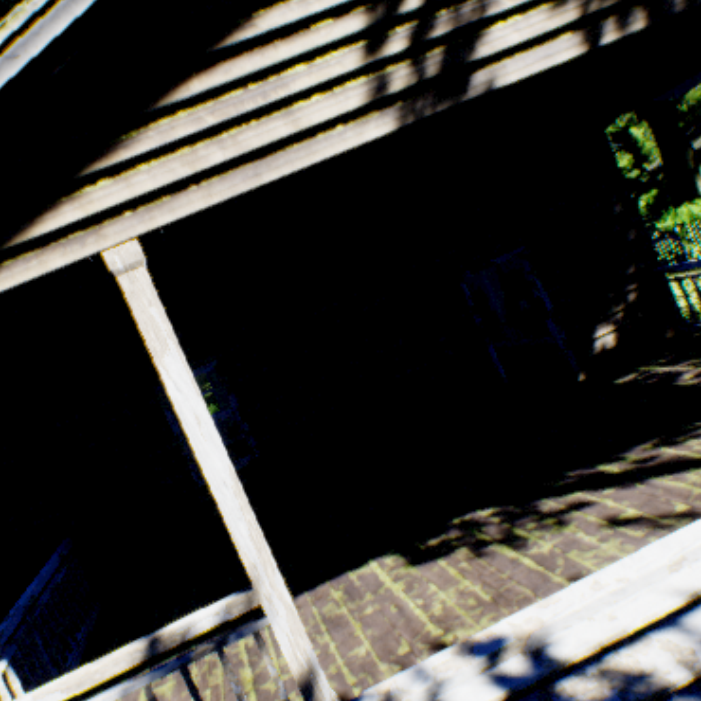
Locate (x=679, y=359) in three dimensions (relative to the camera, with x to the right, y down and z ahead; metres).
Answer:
(4.42, 0.11, 9.28)

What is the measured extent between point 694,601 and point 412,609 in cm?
247

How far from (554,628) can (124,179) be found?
410cm

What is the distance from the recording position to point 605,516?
222 inches

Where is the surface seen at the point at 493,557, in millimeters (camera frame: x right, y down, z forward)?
(1188, 1819, 5596)

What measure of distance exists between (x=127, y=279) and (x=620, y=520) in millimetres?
4435

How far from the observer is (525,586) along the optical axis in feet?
16.3

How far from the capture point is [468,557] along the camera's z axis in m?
5.76

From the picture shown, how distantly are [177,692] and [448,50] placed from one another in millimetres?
5632

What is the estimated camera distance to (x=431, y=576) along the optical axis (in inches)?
223

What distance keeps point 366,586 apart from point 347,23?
15.8 ft

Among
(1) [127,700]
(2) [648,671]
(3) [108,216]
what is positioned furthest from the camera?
(1) [127,700]

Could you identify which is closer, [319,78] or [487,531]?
[319,78]

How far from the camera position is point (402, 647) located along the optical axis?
4.73 meters

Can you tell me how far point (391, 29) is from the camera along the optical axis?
4.26 metres

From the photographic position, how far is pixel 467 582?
5341 millimetres

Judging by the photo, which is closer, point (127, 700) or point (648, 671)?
point (648, 671)

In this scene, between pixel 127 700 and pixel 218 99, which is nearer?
pixel 218 99

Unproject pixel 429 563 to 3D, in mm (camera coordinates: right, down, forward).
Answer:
(678, 2010, 5917)

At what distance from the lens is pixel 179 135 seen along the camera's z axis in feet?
12.7

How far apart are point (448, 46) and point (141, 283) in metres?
2.67

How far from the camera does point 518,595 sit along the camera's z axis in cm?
489

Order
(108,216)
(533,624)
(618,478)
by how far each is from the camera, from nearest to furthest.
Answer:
(108,216), (533,624), (618,478)
